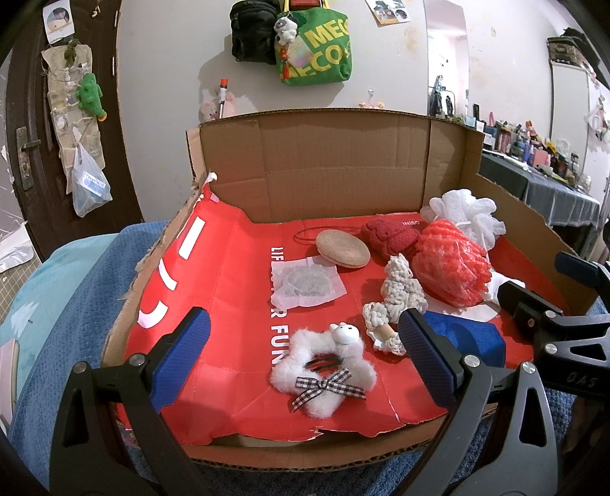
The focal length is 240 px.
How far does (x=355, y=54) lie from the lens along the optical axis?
0.84m

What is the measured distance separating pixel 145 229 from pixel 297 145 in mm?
258

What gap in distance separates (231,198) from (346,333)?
0.684 ft

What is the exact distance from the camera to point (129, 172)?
1104 millimetres

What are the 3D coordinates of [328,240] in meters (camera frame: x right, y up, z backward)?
(0.024, 0.003, -0.222)

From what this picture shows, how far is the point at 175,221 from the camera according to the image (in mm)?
171

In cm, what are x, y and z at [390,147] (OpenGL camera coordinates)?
(10.6, 11.6, -25.5)

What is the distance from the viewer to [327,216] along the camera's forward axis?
300 millimetres

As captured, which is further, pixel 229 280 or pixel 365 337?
pixel 229 280

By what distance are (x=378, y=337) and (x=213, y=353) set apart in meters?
0.11

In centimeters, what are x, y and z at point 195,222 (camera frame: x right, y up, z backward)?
(-10.5, 2.1, -21.2)

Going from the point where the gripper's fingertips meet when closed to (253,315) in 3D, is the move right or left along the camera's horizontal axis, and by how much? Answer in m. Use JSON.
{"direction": "left", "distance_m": 0.038}

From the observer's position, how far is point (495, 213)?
8.66 inches

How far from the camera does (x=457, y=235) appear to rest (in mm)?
160

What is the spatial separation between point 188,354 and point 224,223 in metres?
0.18

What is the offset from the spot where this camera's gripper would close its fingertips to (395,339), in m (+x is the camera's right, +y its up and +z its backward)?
(0.059, -0.026, -0.002)

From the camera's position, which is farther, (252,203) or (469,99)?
(469,99)

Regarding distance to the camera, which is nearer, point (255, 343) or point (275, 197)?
point (255, 343)

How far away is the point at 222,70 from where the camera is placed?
0.87 metres

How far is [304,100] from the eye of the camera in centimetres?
98.1

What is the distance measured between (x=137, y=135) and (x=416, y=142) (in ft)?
4.65

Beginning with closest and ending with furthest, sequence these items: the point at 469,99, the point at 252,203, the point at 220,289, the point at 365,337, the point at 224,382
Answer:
the point at 224,382, the point at 365,337, the point at 220,289, the point at 252,203, the point at 469,99

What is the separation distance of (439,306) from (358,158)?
186mm

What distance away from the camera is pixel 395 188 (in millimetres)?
285

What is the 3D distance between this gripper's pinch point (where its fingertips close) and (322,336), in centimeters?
2.9

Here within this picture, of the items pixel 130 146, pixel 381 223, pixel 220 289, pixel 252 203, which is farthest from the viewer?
pixel 130 146

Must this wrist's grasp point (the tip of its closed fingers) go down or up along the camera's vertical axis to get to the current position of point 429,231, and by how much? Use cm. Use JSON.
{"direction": "up", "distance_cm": 4.5}
